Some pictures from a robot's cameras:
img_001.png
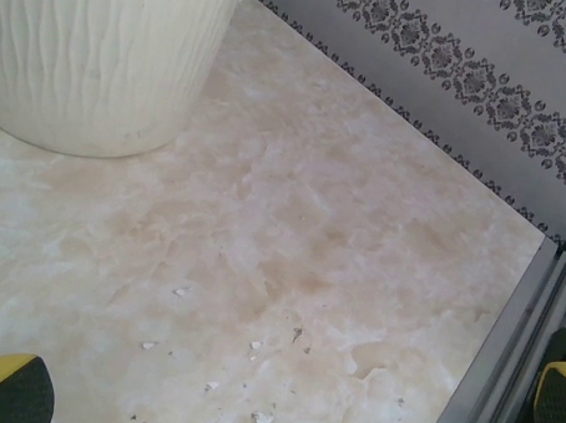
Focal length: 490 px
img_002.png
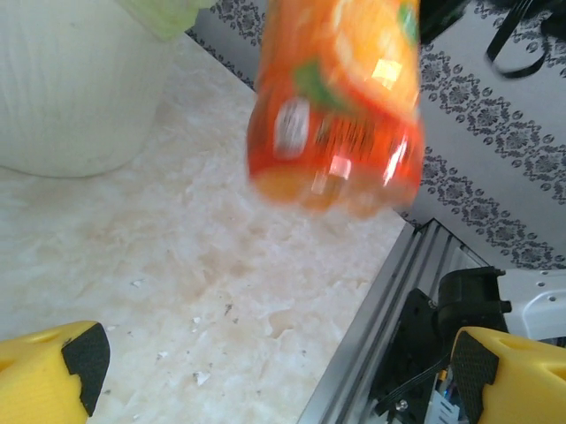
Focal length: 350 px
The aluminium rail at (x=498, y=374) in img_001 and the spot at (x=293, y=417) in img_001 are 21.5 cm apart.
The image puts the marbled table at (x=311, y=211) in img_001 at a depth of 50.0 cm.
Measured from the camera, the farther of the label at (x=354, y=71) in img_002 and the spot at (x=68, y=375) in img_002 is the label at (x=354, y=71) in img_002.
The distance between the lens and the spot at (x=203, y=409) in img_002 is 31.4 cm.
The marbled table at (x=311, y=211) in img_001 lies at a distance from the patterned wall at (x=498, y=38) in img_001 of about 37.2 cm.
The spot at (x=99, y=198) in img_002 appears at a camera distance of 39.9 cm.
